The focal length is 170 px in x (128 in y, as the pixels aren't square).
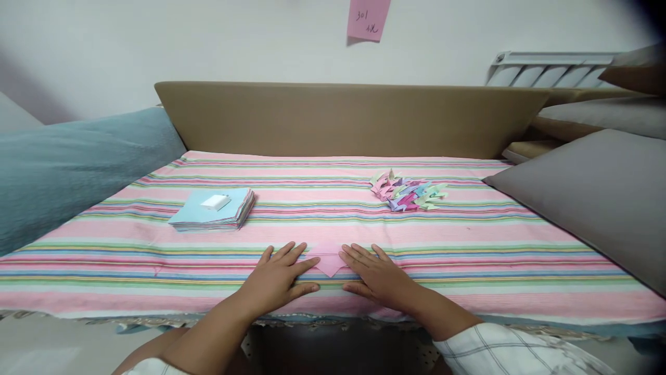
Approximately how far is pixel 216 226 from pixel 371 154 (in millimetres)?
671

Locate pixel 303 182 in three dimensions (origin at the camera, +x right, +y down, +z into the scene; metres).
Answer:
(-0.081, -0.029, 0.575)

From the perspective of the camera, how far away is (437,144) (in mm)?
746

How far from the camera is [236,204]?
0.405 metres

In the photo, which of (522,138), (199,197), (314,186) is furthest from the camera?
(522,138)

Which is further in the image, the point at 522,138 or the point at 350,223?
the point at 522,138

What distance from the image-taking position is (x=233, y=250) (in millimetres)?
344

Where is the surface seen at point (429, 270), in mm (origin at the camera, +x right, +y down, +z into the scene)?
(199, 210, 322)

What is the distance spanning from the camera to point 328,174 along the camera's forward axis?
0.626m

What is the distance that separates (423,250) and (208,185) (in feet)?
2.169

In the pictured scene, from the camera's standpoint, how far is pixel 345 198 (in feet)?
1.656

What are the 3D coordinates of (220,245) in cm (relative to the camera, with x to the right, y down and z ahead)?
(-22.5, 16.1, 35.4)

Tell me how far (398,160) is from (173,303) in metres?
0.859

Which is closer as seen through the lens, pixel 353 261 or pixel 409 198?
pixel 353 261

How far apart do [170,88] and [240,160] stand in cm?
42.2

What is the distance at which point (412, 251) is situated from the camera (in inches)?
14.15

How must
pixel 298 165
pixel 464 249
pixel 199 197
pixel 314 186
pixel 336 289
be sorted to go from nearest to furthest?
pixel 336 289 < pixel 464 249 < pixel 199 197 < pixel 314 186 < pixel 298 165

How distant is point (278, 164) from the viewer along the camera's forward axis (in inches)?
26.61

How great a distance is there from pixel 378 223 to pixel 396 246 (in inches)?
2.93

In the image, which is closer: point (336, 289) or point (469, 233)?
point (336, 289)

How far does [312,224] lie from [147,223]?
402 millimetres

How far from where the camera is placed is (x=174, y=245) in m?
0.358

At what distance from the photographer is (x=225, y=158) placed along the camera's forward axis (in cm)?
73.5
